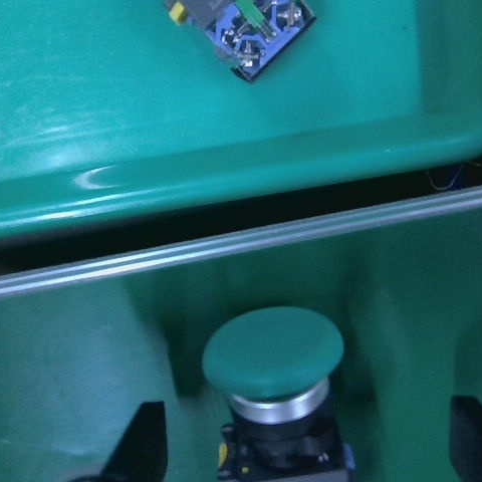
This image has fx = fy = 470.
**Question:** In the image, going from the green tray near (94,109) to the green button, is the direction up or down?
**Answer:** down

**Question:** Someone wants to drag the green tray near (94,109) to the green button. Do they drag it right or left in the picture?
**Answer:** right

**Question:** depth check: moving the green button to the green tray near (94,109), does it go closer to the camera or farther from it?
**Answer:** farther

